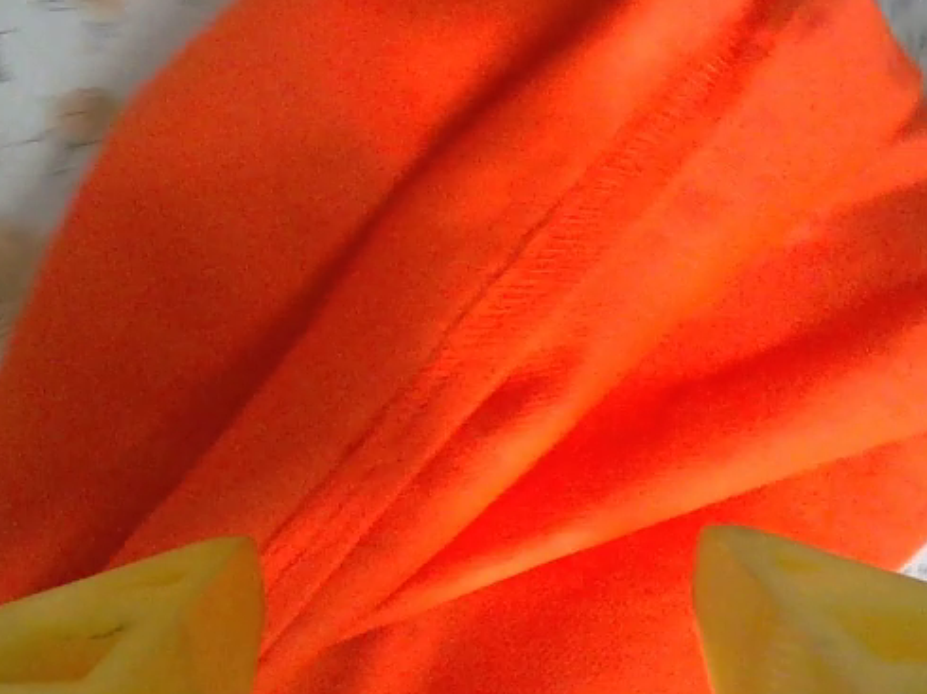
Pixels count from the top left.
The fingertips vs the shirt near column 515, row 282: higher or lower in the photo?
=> Lower.
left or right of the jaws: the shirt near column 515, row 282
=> Right.
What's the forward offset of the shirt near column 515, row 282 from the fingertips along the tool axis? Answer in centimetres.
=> 9.1 centimetres.
